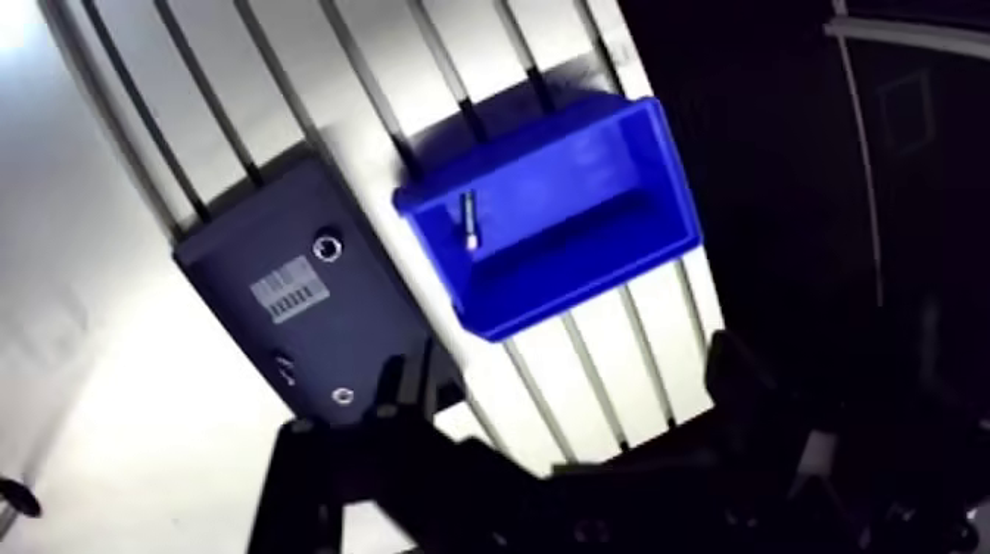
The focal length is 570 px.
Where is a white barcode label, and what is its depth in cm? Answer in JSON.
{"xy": [290, 290], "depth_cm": 39.8}
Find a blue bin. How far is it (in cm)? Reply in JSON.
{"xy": [585, 218], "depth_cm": 40.1}
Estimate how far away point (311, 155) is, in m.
0.352
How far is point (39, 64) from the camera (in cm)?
29.5
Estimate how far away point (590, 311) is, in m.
0.437
